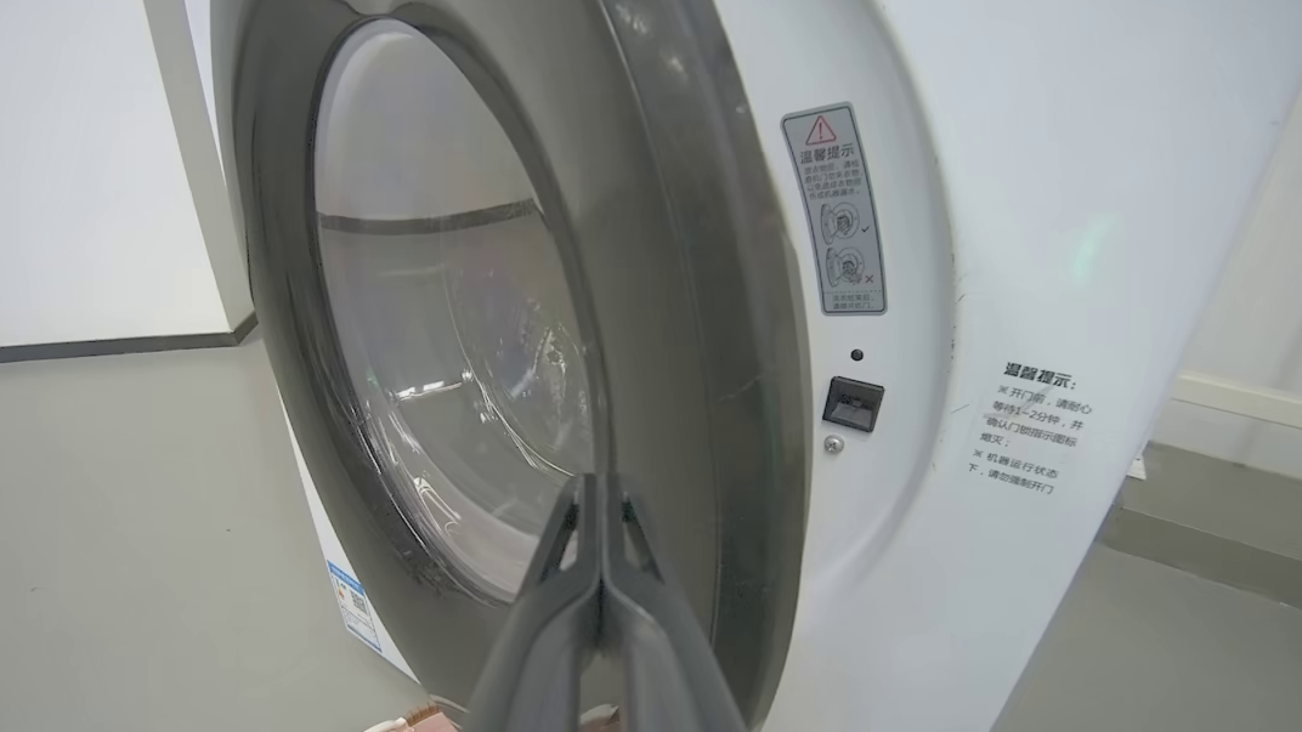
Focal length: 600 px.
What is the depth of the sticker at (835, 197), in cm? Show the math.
Physical span ≈ 8.3 cm
Opposite edges: (817, 111), (860, 312)
Span in pixels = sqrt((860 - 817)^2 + (312 - 111)^2) = 206 px
Distance from the camera = focal length * physical span / span in pixels = 600 * 8.3 / 206 = 24.2 cm
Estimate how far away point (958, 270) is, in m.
0.214
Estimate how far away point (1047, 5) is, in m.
0.170
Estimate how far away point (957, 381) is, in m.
0.227
